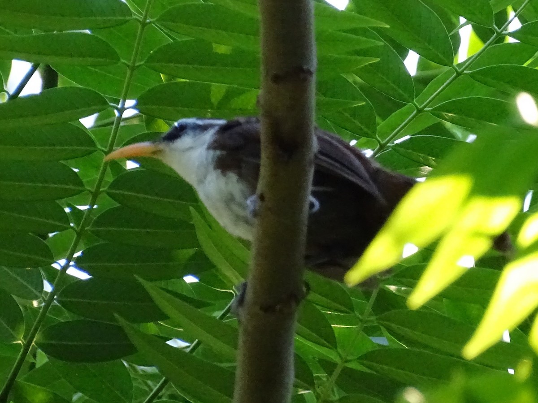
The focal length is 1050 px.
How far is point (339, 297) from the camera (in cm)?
44.6
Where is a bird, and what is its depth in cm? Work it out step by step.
Location: (237, 175)
Edges: (111, 152), (505, 246)
Size in pixels = √((505 - 111)² + (246 - 152)²) = 405 px
True size ≈ 19.3 cm
Distance from the camera = focal length · true size / size in pixels = 1050 · 19.3 / 405 = 50.0 cm
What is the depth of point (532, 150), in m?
0.24
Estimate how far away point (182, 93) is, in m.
0.46
